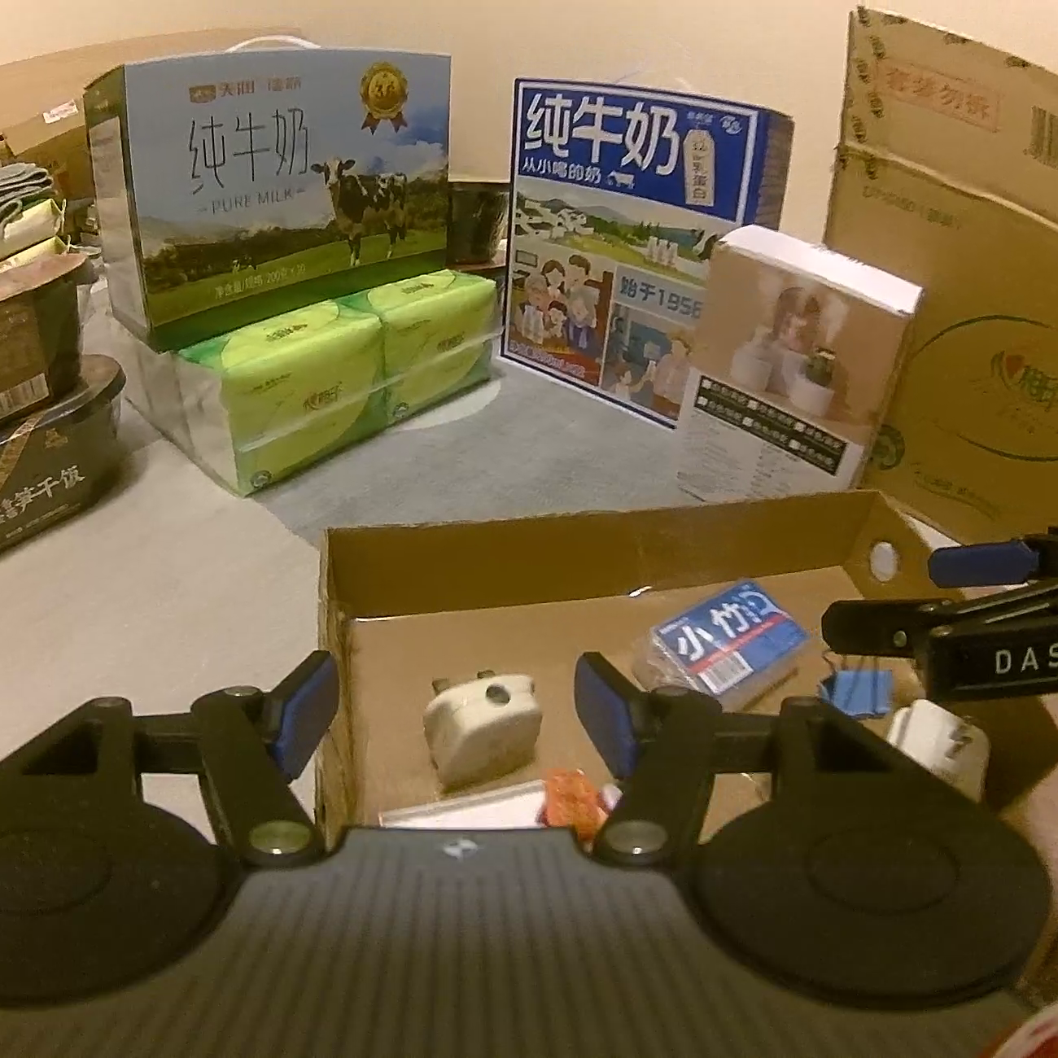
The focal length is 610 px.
<question>If the camera were pointing due south, would the blue binder clip be west or east of the white plug adapter?</question>
<answer>West.</answer>
<question>A person facing toward the camera: which side of the white plug adapter is the blue binder clip on for them, left or right?</question>
<answer>Left.</answer>
